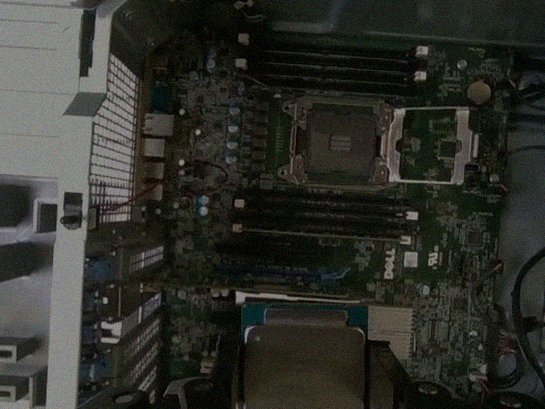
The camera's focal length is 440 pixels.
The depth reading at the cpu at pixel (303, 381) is 0.154 m.
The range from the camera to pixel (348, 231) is 0.374 m.
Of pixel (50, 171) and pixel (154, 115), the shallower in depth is pixel (154, 115).
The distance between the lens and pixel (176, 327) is 0.375 m.
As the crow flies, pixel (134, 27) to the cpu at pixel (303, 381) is 0.238 m.
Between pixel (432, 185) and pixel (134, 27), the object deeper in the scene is pixel (432, 185).
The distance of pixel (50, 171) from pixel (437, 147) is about 0.345 m.
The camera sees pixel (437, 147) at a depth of 0.375 m.
